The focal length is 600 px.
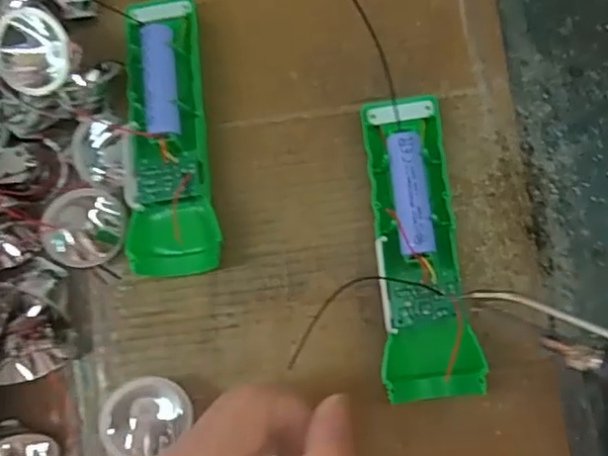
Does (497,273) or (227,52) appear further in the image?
(227,52)

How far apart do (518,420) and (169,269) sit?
0.204m

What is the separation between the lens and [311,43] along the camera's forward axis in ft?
1.161

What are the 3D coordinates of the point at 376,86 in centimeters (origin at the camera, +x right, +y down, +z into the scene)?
(4.2, -8.2, 34.5)

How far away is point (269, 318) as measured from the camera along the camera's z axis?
0.337 meters

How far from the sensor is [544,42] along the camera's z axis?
0.329m

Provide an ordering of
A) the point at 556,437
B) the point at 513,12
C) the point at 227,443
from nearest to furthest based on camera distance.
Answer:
the point at 227,443 < the point at 556,437 < the point at 513,12

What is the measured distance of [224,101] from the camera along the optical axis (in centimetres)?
36.0

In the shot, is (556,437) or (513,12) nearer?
(556,437)

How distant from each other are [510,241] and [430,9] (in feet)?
0.460

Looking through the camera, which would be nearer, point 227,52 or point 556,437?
point 556,437

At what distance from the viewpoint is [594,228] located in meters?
0.315

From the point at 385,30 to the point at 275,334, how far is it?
0.609 ft

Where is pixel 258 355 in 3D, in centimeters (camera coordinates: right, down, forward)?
(-2.5, 7.1, 33.6)

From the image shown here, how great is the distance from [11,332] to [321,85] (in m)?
0.213

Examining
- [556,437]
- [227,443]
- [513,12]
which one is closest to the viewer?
[227,443]

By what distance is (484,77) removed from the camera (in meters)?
0.327

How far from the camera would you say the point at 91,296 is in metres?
0.354

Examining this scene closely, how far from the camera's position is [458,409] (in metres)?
0.317

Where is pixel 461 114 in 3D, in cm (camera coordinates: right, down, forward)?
(8.8, -6.4, 32.9)

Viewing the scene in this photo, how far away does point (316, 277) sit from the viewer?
0.335m

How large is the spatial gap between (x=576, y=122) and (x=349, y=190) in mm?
133
